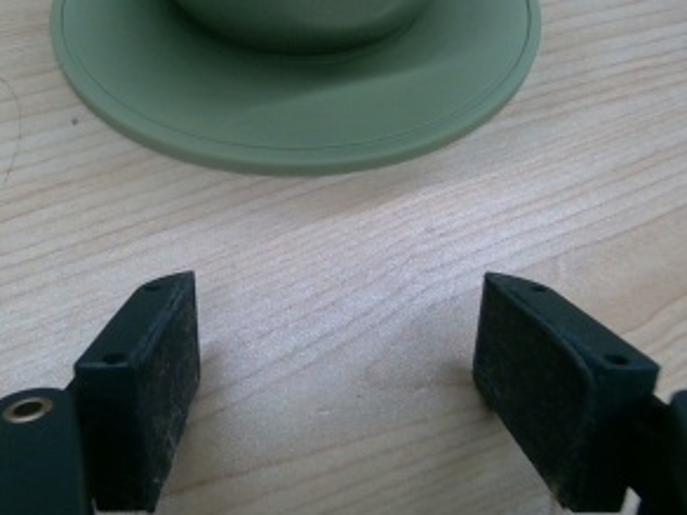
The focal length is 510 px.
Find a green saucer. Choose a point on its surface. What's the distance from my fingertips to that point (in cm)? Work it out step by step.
Where the fingertips would meet: at (330, 316), depth ≈ 11.4 cm
Green saucer: at (241, 109), depth ≈ 14.2 cm
Ahead = object depth − fingertip depth = 14.2 − 11.4 = 2.8 cm
Right of the fingertips ≈ -2.2 cm
Down from the fingertips ≈ -5.6 cm
Distance = √(ahead² + right² + down²) = √(2.8² + (-2.2)² + (-5.6)²) = 6.6 cm
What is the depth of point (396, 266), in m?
0.12
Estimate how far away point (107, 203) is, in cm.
13.1
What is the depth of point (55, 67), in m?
0.16
